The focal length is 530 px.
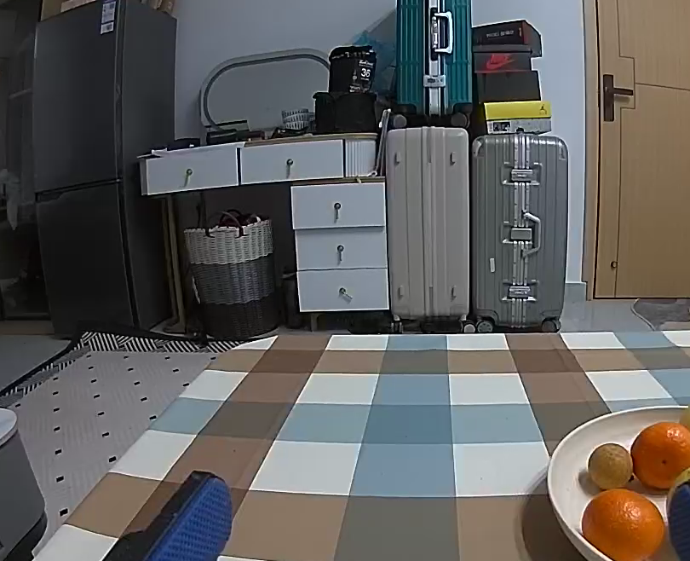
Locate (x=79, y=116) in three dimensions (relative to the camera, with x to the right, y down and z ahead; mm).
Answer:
(-1153, -698, 1950)

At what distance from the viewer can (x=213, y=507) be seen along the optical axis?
4.00 inches

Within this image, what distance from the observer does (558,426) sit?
14.07 inches

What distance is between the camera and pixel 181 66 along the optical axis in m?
2.36

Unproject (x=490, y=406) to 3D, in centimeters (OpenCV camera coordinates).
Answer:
(11.6, 10.1, 40.2)

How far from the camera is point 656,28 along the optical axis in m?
1.94

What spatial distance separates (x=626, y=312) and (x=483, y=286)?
0.76 meters

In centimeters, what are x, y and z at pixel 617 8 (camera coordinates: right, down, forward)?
(118.3, -130.6, 196.3)

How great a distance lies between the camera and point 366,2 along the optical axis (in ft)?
7.08

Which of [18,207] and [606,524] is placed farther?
[18,207]

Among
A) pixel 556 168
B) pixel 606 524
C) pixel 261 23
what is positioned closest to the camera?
pixel 606 524

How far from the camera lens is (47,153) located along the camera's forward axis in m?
2.01

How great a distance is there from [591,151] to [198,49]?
1.93 meters

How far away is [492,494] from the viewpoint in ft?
0.94

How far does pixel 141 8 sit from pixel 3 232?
1.31 meters

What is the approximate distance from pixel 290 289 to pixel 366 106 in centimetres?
77.7

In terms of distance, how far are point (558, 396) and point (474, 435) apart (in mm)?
99

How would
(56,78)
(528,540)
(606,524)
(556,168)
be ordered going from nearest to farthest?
(606,524) → (528,540) → (556,168) → (56,78)

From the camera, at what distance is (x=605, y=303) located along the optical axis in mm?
2212

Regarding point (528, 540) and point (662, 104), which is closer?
point (528, 540)

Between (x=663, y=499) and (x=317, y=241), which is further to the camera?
(x=317, y=241)

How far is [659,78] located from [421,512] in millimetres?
2468

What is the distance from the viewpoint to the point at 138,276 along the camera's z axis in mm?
2117
